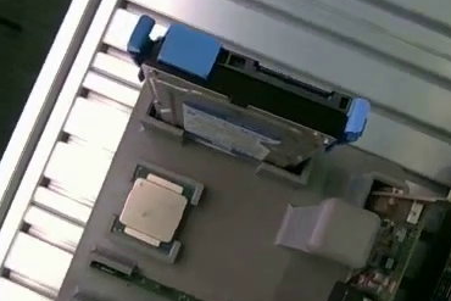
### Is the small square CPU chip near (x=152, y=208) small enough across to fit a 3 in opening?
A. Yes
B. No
A

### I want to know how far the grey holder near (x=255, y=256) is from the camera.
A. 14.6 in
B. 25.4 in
A

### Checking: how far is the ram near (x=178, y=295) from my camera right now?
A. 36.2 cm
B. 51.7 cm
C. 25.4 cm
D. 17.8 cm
A

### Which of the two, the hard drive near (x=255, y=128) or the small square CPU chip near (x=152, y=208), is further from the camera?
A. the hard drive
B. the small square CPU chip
B

